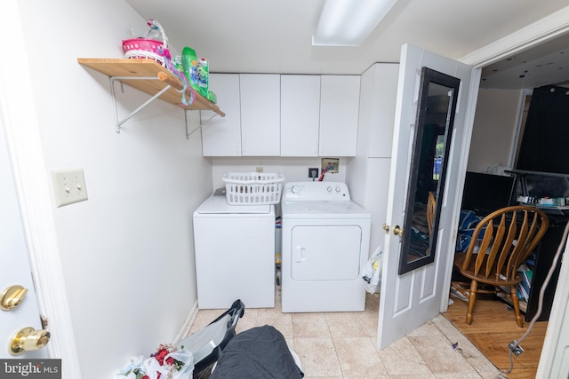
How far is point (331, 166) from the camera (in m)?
2.527
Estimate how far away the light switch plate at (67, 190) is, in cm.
75.5
